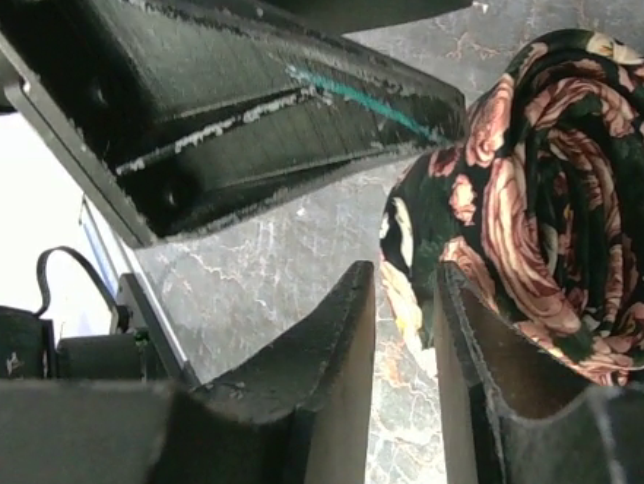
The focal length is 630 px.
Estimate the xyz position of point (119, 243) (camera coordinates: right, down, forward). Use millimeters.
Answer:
(-187, 0, 624)

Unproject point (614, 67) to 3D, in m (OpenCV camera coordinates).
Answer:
(0.075, -0.044, 0.151)

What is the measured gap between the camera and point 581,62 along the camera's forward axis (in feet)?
0.491

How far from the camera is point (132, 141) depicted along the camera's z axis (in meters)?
0.148

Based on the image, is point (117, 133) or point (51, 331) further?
point (51, 331)

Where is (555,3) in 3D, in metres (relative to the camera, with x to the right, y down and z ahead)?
(0.077, -0.079, 0.195)

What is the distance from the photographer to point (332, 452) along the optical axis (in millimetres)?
73

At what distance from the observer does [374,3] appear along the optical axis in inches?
7.85

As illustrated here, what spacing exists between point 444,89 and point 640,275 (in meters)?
0.069

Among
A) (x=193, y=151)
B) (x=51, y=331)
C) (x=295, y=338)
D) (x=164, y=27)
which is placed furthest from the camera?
(x=51, y=331)

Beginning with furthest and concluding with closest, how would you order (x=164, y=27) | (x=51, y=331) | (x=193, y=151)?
(x=51, y=331) > (x=193, y=151) > (x=164, y=27)

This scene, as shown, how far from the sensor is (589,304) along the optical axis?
0.158 meters

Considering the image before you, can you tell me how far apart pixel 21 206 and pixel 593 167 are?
70.2 centimetres

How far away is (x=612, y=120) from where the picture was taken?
150 mm

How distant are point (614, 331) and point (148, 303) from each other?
454 millimetres

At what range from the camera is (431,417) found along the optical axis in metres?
0.248

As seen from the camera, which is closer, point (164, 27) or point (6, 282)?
point (164, 27)

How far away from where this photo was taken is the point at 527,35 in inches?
8.11

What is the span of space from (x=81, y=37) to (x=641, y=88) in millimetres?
132

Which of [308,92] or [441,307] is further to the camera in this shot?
[308,92]

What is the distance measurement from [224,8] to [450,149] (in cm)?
6.8

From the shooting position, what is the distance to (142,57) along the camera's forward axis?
13.5 cm

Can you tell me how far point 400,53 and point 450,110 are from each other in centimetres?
14.1
